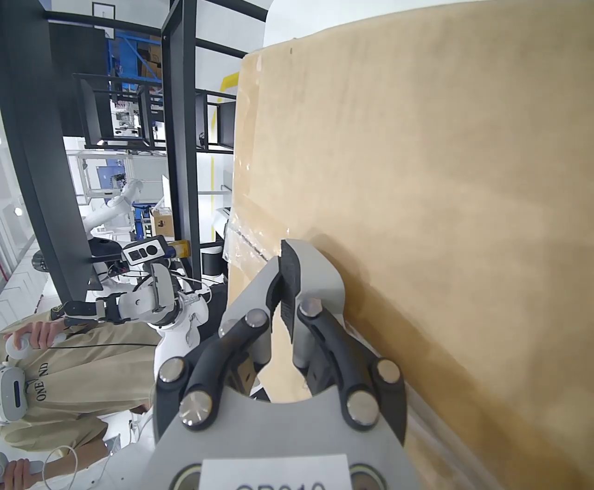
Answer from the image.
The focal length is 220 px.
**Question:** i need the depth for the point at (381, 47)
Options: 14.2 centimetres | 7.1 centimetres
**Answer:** 7.1 centimetres

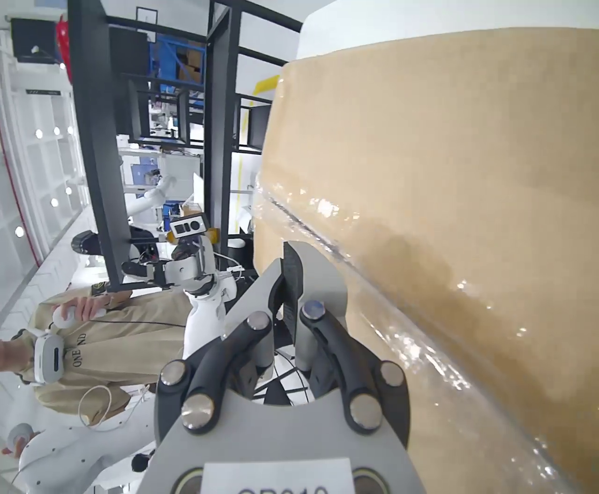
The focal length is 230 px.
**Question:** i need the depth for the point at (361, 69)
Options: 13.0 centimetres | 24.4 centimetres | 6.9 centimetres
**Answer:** 13.0 centimetres

